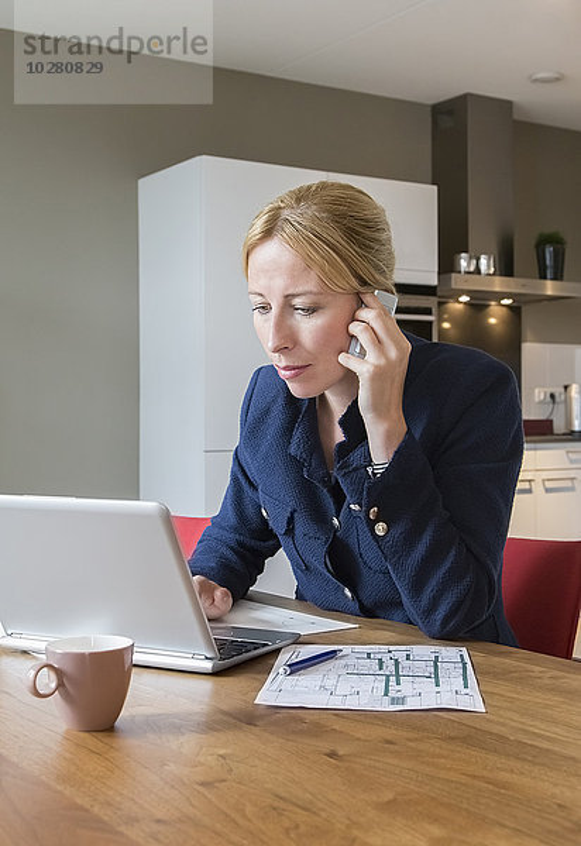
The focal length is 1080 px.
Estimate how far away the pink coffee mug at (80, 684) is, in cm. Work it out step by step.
Endpoints: (28, 683), (130, 683)
Actual size ~ 10.0 cm
Size in the image = 130 - 28 = 102 px
Depth = focal length * actual size / size in the image = 1080 * 10.0 / 102 = 105.9 cm
